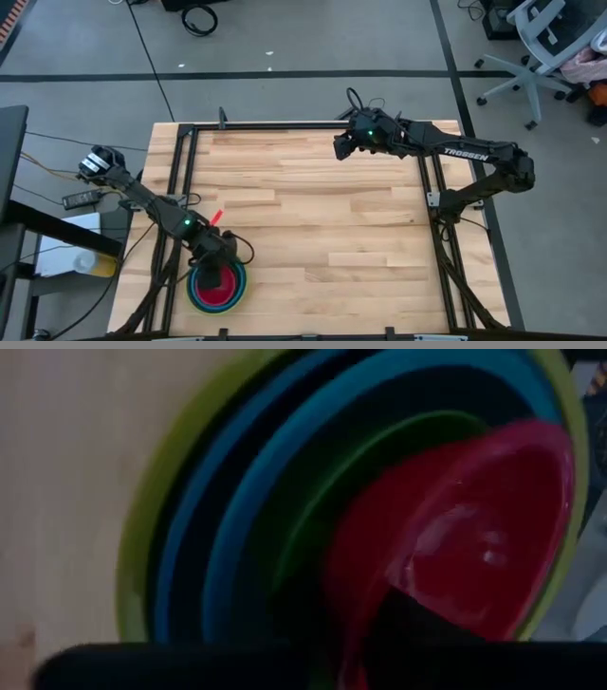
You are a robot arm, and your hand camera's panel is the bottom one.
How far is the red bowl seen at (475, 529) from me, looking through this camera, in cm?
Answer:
Around 13.5 cm.
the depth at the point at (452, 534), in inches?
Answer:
Around 5.3 in.
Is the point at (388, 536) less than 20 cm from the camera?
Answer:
Yes.
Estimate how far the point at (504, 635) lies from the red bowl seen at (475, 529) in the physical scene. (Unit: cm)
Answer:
Around 4.8 cm.
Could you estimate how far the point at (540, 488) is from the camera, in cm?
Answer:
Around 12.0 cm.
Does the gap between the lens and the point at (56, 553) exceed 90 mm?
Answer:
Yes.
